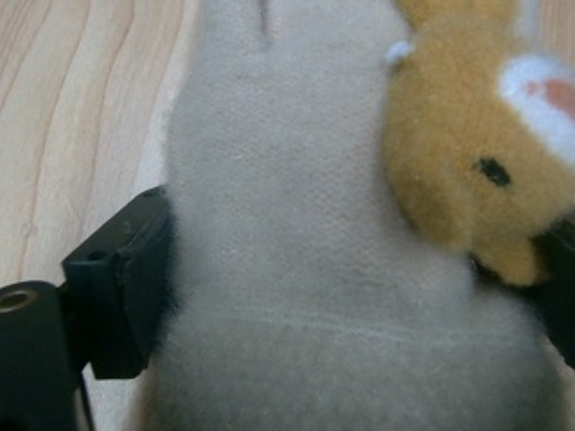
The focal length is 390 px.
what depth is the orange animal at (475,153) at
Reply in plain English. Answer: The depth of the orange animal at (475,153) is 6.5 centimetres.
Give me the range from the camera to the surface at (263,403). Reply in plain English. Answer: The camera sees the surface at (263,403) at a depth of 6.6 centimetres.
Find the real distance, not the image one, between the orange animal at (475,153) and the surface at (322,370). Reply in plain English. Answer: Measured point to point, the orange animal at (475,153) and the surface at (322,370) are 4.6 centimetres apart.
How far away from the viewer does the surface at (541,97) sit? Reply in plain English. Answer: Relative to the camera, the surface at (541,97) sits at a depth of 6.4 centimetres.
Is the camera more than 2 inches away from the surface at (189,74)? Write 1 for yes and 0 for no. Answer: 1
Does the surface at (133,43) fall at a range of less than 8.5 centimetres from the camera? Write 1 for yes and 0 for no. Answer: 0
